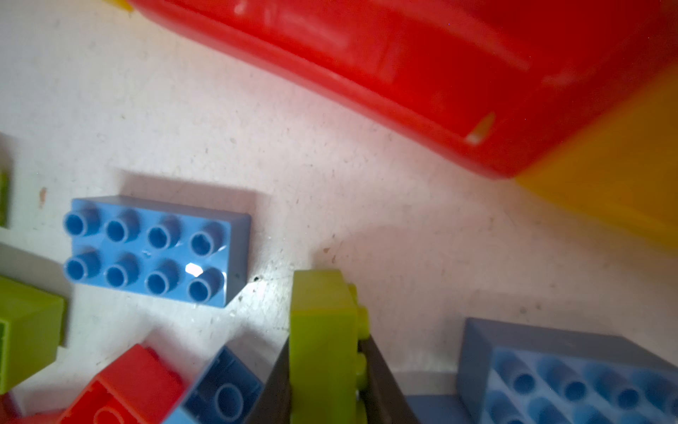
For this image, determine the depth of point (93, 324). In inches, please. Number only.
4.6
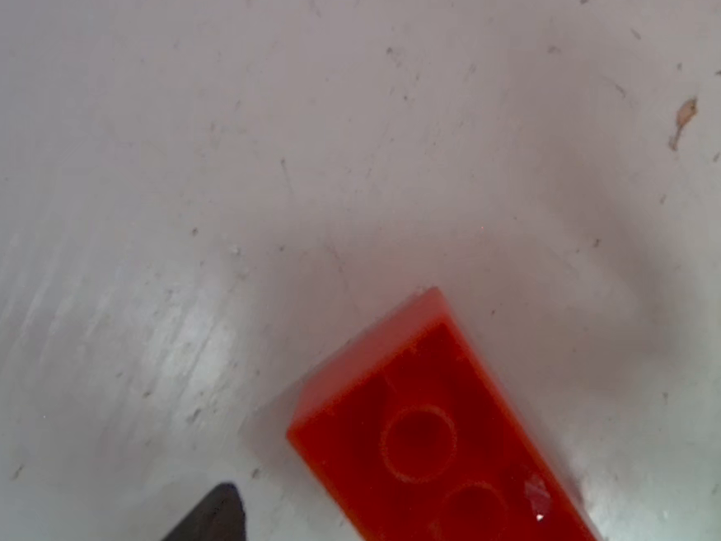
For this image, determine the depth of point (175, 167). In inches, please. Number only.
4.4
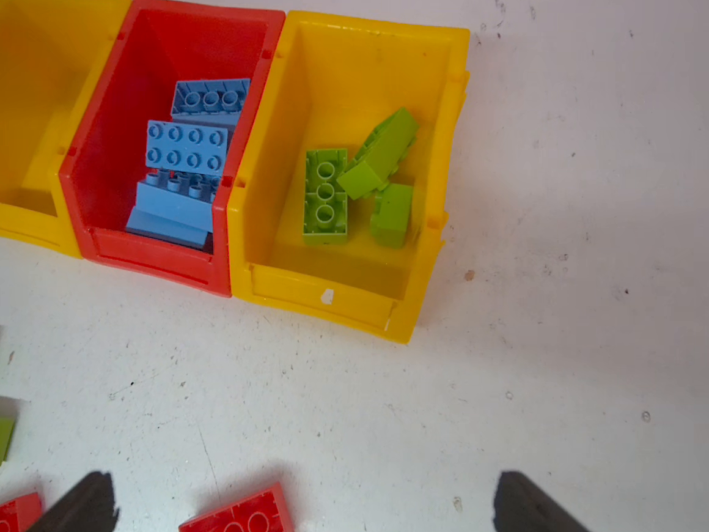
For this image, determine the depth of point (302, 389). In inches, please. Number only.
11.2
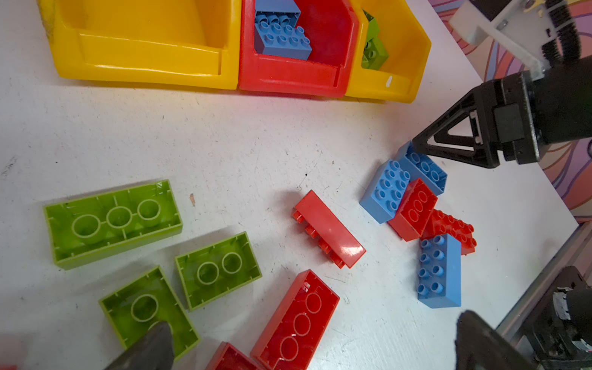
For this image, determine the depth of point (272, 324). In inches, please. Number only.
6.7
